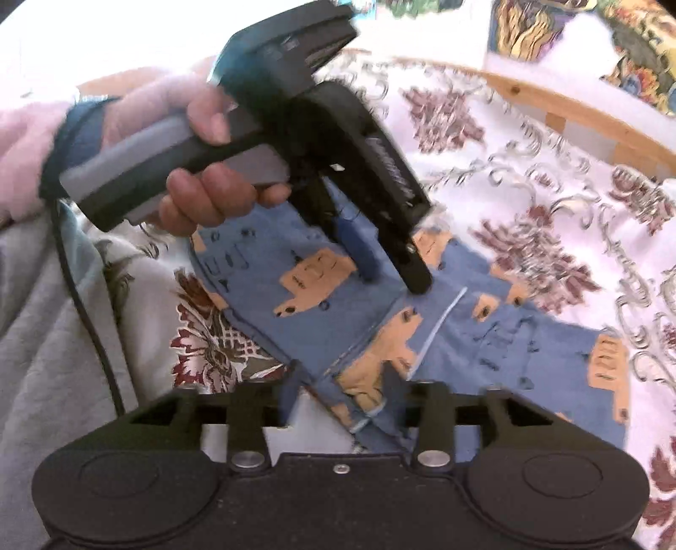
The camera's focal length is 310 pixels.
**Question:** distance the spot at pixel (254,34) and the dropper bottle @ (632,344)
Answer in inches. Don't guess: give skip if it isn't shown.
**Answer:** skip

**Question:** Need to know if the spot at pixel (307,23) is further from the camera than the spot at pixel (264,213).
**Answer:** no

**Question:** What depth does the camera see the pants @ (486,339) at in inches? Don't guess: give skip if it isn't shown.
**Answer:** 7.9 inches

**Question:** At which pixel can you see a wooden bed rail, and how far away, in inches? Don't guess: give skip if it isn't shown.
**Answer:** (549,102), 19.4 inches

